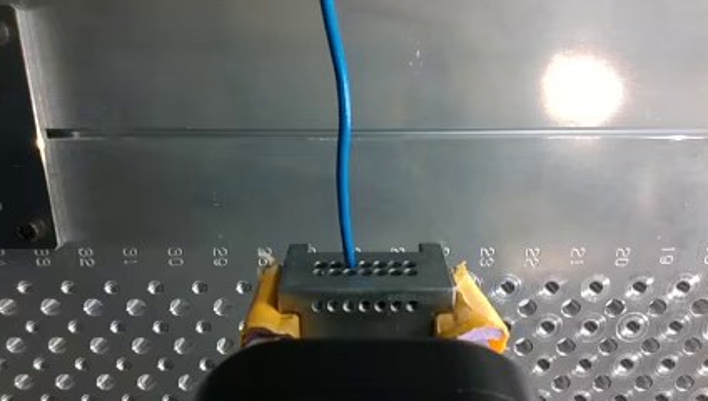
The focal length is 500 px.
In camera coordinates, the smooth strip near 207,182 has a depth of 21.7 centimeters.
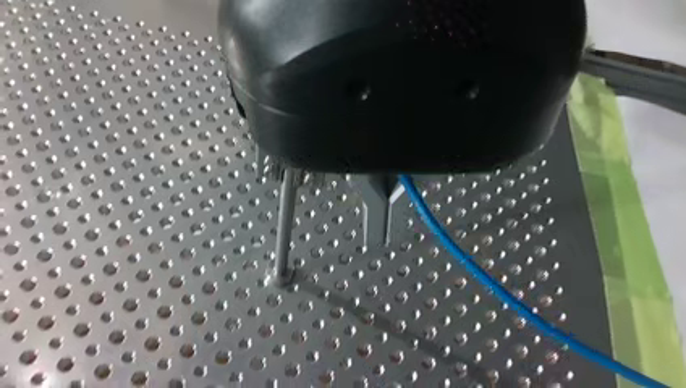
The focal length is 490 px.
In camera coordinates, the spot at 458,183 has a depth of 38.5 centimeters.
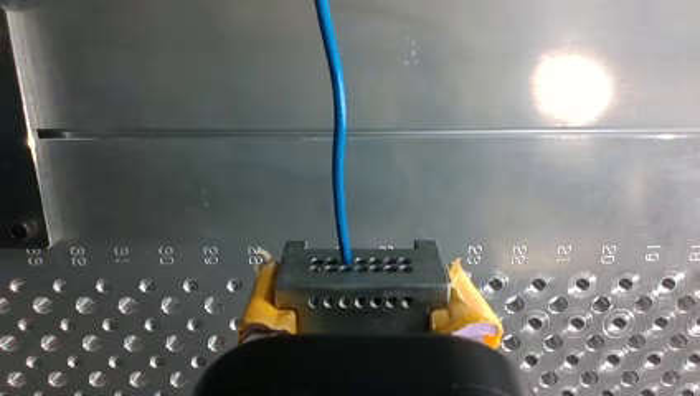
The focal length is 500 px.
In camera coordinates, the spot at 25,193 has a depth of 21.3 centimeters.
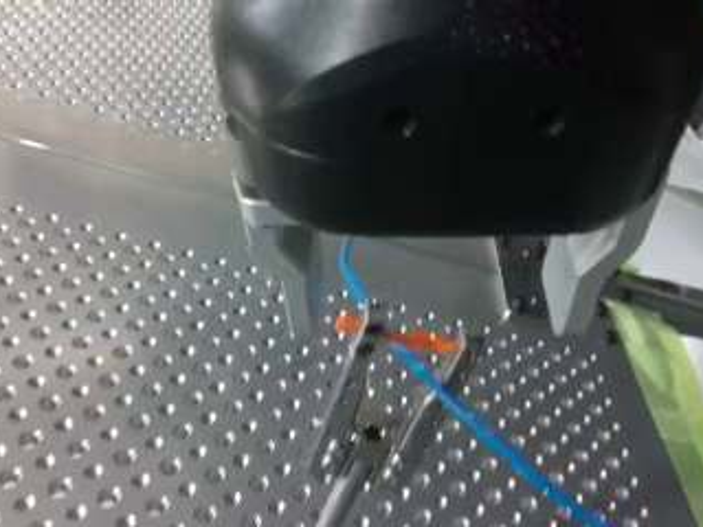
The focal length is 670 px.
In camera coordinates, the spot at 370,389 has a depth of 37.3 centimeters.
